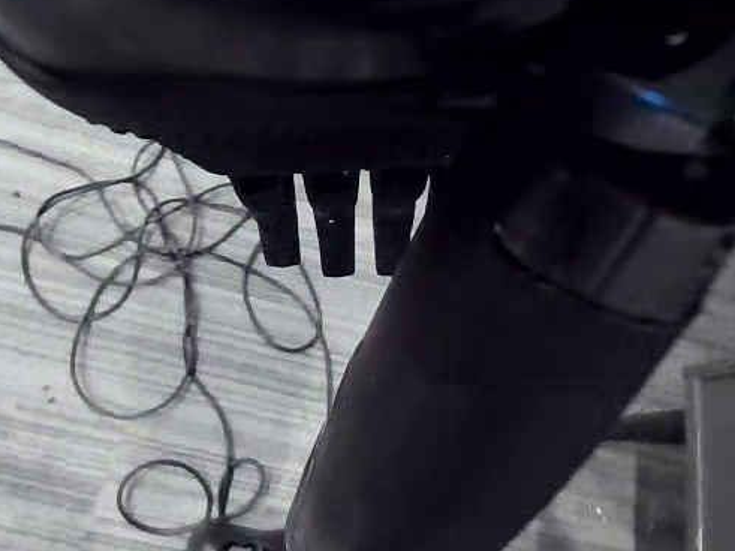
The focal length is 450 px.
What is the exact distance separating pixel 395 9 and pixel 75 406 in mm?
663

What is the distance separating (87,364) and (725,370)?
2.341ft

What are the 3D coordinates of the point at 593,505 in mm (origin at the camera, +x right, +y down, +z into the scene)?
(344, 351, 675)

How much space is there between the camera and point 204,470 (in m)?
0.574

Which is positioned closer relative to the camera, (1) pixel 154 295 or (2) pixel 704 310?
(1) pixel 154 295

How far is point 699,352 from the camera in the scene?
759 millimetres

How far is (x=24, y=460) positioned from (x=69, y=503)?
7.4cm

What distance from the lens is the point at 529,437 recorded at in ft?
0.198

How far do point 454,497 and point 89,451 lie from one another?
62.5cm

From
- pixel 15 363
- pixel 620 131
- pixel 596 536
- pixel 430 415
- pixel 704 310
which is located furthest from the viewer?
pixel 704 310

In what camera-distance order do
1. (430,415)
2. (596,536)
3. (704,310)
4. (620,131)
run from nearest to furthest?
1. (620,131)
2. (430,415)
3. (596,536)
4. (704,310)

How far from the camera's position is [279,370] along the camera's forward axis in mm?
638

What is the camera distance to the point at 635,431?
0.527 meters

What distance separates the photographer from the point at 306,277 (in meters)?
0.695

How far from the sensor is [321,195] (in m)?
0.123

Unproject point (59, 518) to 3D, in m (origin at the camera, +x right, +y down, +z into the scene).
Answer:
(-0.359, 0.284, 0.523)

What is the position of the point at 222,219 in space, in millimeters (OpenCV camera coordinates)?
(-223, -85, 694)

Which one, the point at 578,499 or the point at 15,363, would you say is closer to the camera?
the point at 15,363

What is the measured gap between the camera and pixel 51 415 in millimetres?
555

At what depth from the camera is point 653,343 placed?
51 mm

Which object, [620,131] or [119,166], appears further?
[119,166]

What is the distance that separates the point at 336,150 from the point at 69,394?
64.1cm

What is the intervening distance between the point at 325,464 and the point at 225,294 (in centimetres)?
60.3
